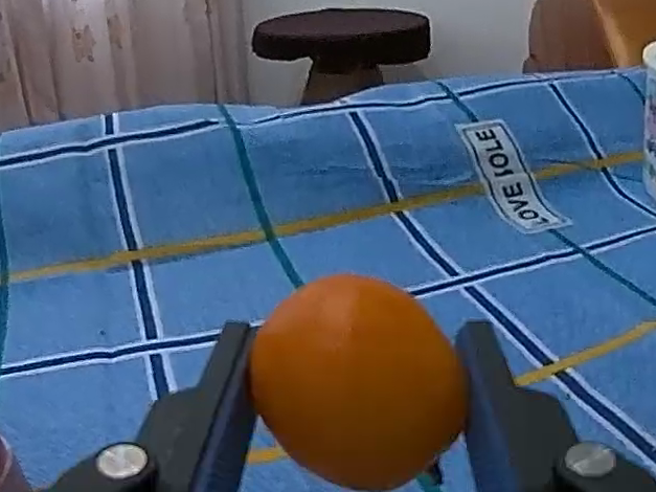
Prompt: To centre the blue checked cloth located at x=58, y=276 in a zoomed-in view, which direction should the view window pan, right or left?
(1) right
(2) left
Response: (2) left

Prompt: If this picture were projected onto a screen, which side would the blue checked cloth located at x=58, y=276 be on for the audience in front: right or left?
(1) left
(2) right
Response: (1) left

